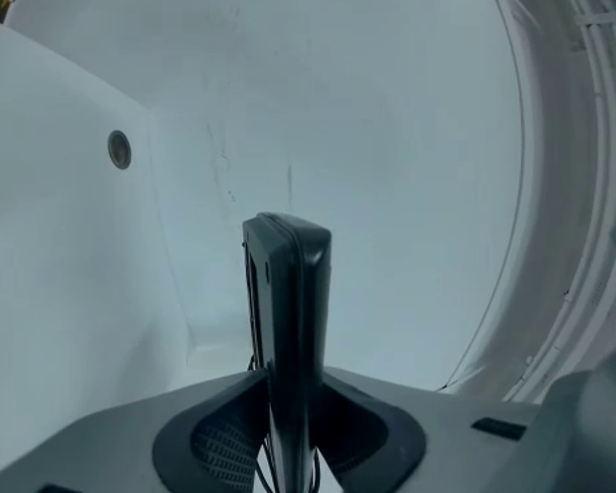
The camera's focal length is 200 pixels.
In the comparison between the surface at (427,346) and the surface at (150,238), the closer to the camera is the surface at (150,238).
The surface at (192,152) lies at roughly thirty-nine centimetres from the camera.
The 3D distance between the surface at (389,279) and the surface at (192,152) comes to sixty-seven centimetres.
In the real scene, the surface at (150,238) and the surface at (439,356) are separated by one hundred thirty-nine centimetres, point to point.
Measured from the camera, the surface at (389,357) is seventy-nine centimetres away.
